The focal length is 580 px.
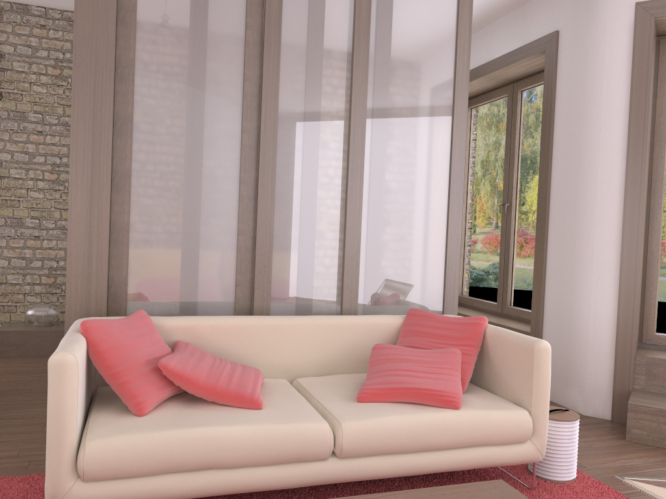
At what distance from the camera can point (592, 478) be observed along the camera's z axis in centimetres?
298

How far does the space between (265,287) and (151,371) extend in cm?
101

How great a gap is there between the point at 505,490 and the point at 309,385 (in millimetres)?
1268

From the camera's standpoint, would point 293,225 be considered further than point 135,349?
Yes

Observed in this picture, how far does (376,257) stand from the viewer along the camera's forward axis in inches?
141

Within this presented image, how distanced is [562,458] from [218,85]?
108 inches

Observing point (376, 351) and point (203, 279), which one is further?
point (203, 279)

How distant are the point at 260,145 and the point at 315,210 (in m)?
0.51

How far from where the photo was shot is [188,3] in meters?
3.25

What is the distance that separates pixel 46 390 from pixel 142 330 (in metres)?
1.94

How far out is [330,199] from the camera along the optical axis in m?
3.52

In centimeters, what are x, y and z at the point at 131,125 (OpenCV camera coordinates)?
(-111, -68, 316)

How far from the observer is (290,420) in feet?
7.89

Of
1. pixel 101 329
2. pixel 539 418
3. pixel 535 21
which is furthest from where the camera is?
pixel 535 21

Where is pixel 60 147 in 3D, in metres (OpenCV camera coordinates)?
(-2.62, -0.98, 5.54)

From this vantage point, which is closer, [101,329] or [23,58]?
[101,329]

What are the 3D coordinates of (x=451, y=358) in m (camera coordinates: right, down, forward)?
(0.61, 0.56, 2.95)

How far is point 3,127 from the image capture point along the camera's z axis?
538 centimetres

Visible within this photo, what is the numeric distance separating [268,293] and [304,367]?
503 millimetres

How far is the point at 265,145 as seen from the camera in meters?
3.36

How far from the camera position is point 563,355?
4.34 metres

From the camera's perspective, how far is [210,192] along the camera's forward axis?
3.33 metres

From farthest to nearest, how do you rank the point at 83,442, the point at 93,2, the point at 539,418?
1. the point at 93,2
2. the point at 539,418
3. the point at 83,442
